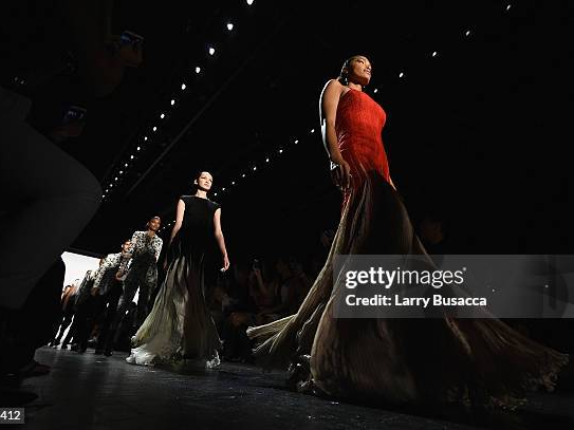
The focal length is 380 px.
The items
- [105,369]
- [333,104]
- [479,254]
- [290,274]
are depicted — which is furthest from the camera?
[290,274]

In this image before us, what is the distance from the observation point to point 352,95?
230 centimetres

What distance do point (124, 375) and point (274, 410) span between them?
136 centimetres

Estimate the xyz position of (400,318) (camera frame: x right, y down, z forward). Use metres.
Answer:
(0.51, 0.47, 1.75)

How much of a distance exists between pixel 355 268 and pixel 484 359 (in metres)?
0.65

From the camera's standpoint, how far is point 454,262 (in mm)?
3993

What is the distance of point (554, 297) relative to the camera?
4.10m

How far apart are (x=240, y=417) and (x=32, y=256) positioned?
2.62 ft

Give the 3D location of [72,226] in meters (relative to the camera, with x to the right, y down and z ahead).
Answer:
(-0.60, 0.03, 1.04)

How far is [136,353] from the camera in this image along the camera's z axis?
343 centimetres

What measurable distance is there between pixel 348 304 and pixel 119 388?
1.13 meters

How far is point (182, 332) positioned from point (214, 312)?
3445 millimetres

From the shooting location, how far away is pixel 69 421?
1.04 m

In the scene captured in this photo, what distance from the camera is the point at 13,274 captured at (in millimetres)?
906

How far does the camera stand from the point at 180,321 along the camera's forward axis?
11.9 feet

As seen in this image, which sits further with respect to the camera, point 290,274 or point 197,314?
point 290,274

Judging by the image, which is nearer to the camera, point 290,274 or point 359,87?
point 359,87

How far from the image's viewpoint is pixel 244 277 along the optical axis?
23.4 feet

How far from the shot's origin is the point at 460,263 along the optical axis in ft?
14.0

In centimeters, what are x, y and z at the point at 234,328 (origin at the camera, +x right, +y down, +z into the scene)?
(-84, 179, 600)

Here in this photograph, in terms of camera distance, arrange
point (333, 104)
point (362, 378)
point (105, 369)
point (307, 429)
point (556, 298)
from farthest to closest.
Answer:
point (556, 298) > point (105, 369) > point (333, 104) > point (362, 378) > point (307, 429)

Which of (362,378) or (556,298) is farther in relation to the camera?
(556,298)

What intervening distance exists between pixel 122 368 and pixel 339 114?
242cm
